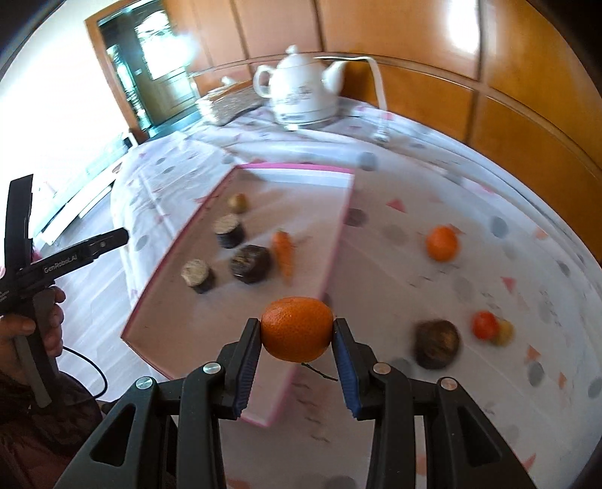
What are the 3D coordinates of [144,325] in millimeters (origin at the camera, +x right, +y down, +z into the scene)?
(-178, 75, 223)

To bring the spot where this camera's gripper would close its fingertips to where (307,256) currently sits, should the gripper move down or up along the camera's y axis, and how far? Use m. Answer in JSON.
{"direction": "up", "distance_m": 0.043}

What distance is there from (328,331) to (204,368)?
6.2 centimetres

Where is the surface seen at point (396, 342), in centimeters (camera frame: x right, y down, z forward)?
(9.1, 7.3, 18.8)

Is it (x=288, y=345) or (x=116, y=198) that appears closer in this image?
(x=288, y=345)

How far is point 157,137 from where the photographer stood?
0.69 metres

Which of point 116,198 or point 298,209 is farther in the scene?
point 116,198

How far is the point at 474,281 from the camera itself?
0.21 meters

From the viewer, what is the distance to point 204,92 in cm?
105.2

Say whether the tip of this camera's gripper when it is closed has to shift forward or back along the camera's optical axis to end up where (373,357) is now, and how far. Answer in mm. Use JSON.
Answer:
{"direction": "back", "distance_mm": 46}

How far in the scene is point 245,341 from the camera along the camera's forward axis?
0.09m

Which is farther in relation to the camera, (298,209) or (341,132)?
(341,132)

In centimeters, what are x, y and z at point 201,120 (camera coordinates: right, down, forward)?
(-33.8, -50.9, 66.8)

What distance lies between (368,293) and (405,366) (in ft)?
0.27

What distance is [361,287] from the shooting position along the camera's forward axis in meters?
0.22

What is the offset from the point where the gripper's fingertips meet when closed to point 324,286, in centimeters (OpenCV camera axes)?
(2.7, -1.3, 9.5)

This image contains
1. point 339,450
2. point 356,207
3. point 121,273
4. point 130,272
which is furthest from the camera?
point 121,273

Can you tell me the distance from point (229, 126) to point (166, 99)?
13.645ft

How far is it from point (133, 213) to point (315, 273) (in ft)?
1.31

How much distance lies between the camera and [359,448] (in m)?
0.14

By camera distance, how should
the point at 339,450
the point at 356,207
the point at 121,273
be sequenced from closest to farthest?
the point at 339,450 < the point at 356,207 < the point at 121,273

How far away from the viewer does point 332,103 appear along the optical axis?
410 mm

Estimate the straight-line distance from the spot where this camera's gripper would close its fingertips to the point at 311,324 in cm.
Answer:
2.4

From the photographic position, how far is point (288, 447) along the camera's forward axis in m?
0.15

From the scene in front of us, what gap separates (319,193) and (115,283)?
4.174ft

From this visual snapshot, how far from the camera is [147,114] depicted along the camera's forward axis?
291.1cm

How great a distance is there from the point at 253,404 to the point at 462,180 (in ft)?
1.23
